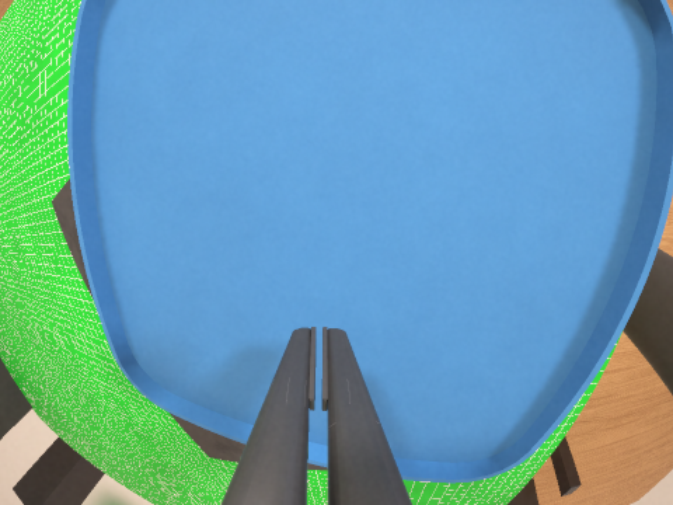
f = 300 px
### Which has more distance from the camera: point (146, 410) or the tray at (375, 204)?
point (146, 410)

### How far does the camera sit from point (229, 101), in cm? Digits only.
10.5

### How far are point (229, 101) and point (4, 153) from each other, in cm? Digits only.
30.4

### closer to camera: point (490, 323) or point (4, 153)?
point (490, 323)

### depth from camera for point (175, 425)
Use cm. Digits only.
22.3

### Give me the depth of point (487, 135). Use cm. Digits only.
9.3

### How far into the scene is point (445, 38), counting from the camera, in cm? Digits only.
8.2

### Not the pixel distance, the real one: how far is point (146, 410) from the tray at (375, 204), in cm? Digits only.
29.7

